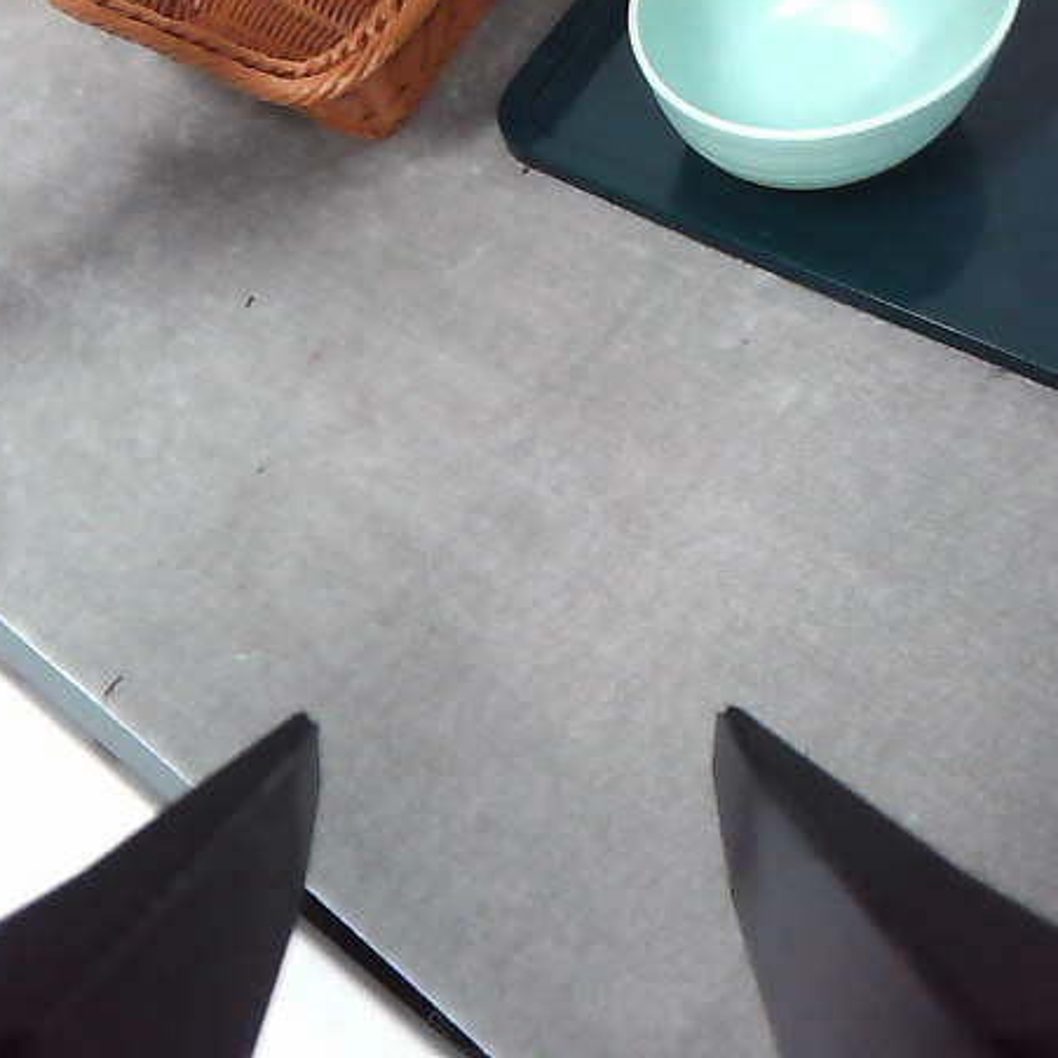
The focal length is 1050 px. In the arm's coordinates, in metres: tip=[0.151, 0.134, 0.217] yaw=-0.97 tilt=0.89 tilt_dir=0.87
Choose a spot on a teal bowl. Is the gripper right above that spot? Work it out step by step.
Teal bowl: at (805, 59)
Where the gripper would land: (731, 918)
Offset right in the image ≈ 0.054 m
Offset up in the image ≈ 0.291 m
Image right, in the arm's axes = (cos(yaw), sin(yaw)) = (cos(-0.97), sin(-0.97)) = (0.565, -0.825)
Image up, in the arm's axes = (-sin(yaw), cos(yaw)) = (0.825, 0.565)
Move = offset right · image right + offset up · image up = 0.054 · (0.565, -0.825) + 0.291 · (0.825, 0.565) = (0.271, 0.120) m
New position = tip + move = (0.151, 0.134) + (0.271, 0.120) = (0.422, 0.254) m
Length of the move = √(0.271² + 0.120²) = 0.296 m
Lined up (within 0.02 m)? 0.296 ≥ 0.02, so no
